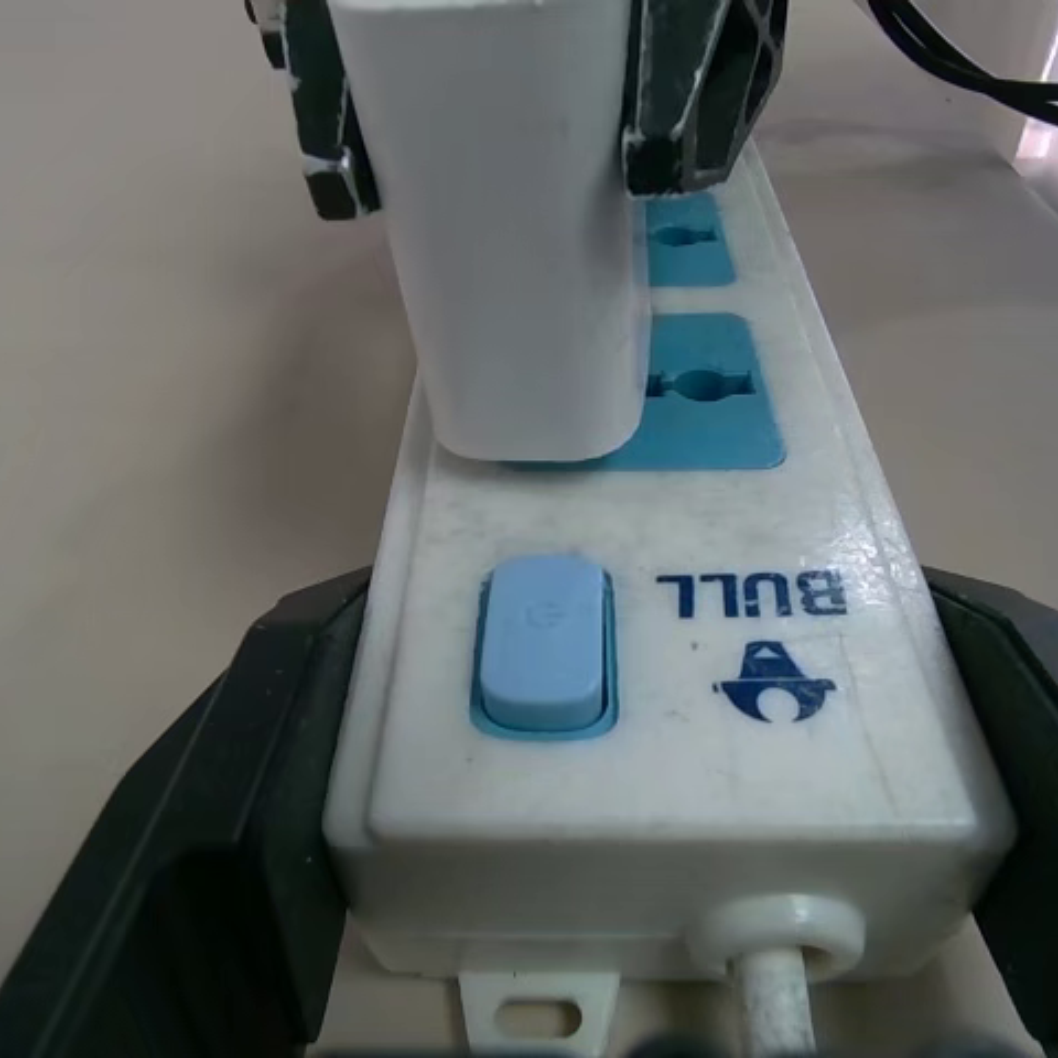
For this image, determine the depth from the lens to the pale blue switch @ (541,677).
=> 7.5 centimetres
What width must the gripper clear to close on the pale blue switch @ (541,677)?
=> 1.1 centimetres
